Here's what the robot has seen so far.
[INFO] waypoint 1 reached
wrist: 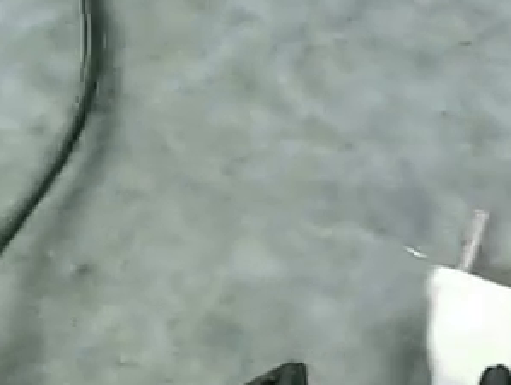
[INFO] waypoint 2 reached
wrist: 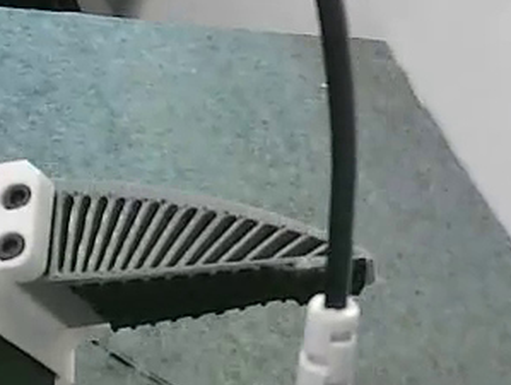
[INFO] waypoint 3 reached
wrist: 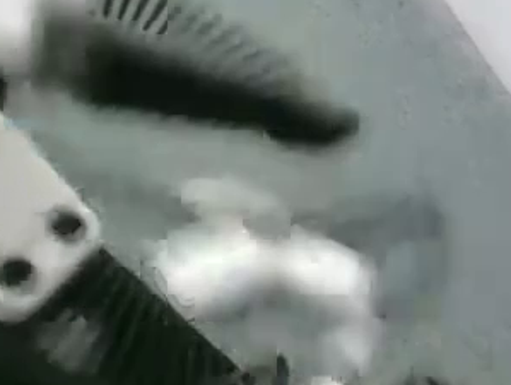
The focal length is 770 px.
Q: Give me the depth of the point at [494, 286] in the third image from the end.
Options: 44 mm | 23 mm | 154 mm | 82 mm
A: 154 mm
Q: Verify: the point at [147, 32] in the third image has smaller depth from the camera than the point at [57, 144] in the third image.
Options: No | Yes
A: Yes
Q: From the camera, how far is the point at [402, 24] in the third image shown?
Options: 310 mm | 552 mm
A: 552 mm
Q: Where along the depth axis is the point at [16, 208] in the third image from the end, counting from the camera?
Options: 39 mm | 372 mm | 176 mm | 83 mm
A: 176 mm
